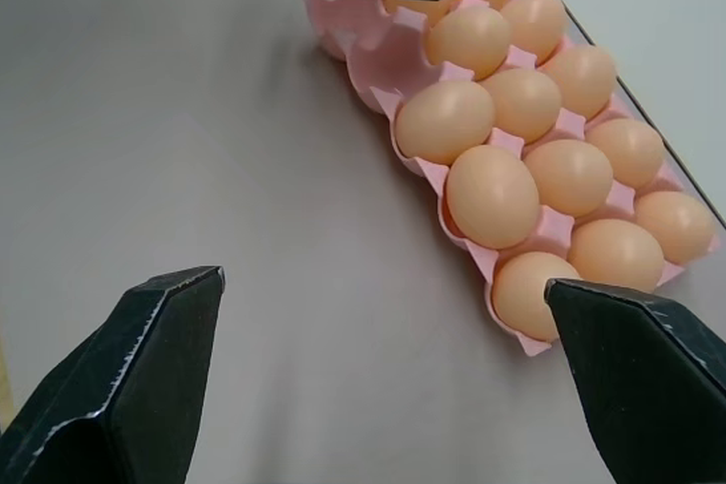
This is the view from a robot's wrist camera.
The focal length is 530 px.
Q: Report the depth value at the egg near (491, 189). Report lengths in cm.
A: 22.9 cm
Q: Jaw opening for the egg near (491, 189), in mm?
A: 38 mm
